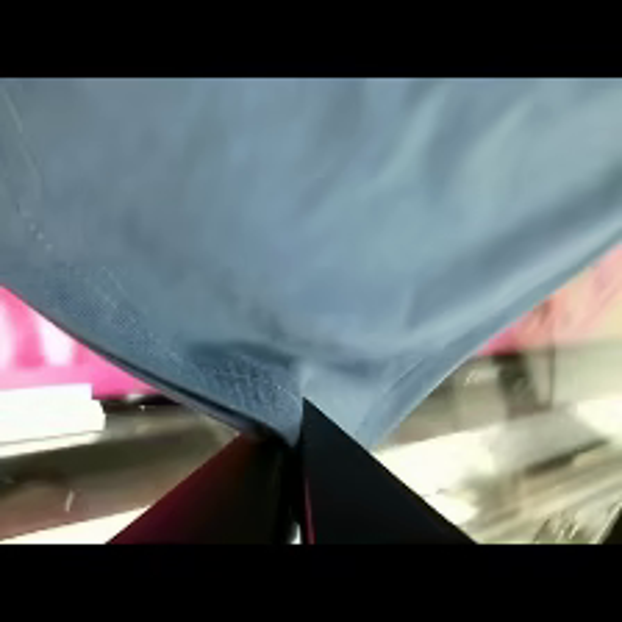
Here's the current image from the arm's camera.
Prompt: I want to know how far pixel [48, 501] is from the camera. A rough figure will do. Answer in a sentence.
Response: Pixel [48, 501] sits 203 mm from the camera.

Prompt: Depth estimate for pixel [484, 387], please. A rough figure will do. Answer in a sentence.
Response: Measured from the camera, pixel [484, 387] is 344 mm away.

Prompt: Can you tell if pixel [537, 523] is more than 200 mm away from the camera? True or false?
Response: True

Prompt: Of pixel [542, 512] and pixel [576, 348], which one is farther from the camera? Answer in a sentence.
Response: From the camera's viewpoint, the farther of pixel [576, 348] and pixel [542, 512] is pixel [542, 512].

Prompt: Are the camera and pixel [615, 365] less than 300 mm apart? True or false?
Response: False

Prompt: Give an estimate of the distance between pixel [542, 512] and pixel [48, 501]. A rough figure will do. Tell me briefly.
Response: Straight-line distance, pixel [542, 512] to pixel [48, 501]: 372 mm.

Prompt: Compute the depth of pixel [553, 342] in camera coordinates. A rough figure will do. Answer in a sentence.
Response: In this image, the depth of pixel [553, 342] is roughly 371 mm.

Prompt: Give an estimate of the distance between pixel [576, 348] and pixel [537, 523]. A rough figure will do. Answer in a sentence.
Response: The segment joining pixel [576, 348] and pixel [537, 523] has a length of 148 mm.

